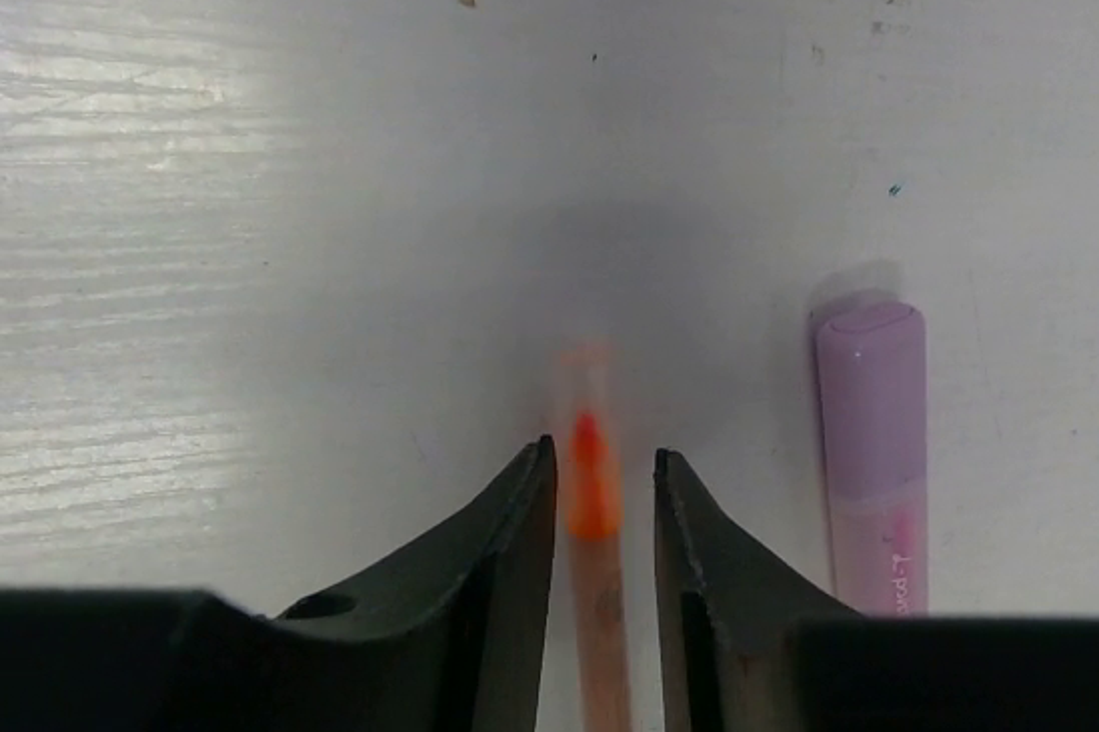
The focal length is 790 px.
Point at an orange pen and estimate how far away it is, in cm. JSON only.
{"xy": [589, 455], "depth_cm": 16.4}
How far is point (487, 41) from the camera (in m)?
0.13
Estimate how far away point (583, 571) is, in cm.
17.3
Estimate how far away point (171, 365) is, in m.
0.13
